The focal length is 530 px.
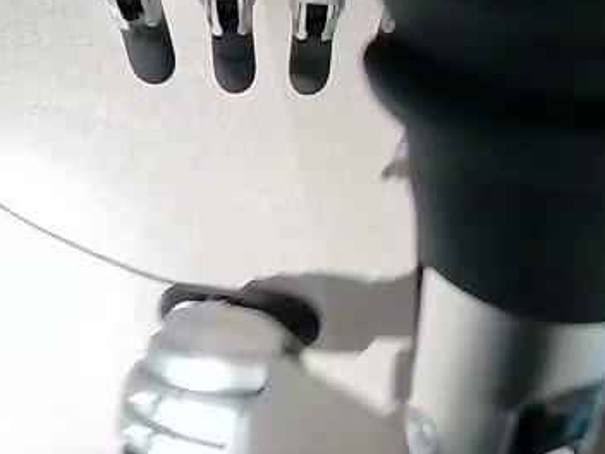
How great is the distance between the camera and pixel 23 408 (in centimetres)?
61.2

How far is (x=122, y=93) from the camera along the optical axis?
27.53 inches

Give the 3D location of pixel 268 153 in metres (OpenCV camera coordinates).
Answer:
(-0.048, -0.105, 0.734)

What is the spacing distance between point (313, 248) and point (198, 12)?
37.3 cm

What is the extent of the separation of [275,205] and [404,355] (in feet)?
0.893

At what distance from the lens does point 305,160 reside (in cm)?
74.2

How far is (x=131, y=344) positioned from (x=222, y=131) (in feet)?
1.018

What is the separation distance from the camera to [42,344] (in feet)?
2.053

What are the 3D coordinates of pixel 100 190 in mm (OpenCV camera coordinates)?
(-267, -50, 673)

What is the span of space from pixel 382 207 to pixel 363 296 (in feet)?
0.426

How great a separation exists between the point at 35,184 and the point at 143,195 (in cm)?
13.7

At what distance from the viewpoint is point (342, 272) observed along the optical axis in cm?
73.2

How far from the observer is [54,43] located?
686 mm

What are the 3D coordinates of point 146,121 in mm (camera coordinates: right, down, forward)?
(-213, -147, 702)

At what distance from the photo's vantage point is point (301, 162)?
741 mm

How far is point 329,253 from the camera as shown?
732 millimetres

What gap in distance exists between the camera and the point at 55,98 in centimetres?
67.8

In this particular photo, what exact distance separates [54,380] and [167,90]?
1.328ft
